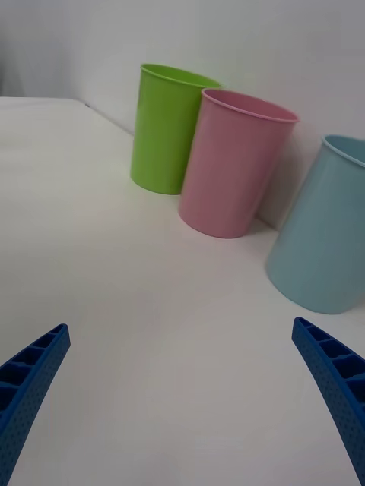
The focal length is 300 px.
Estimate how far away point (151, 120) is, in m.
0.562
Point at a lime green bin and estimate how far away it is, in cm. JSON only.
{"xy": [167, 108], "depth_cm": 53.6}
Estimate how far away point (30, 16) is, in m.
1.044
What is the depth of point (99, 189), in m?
0.599
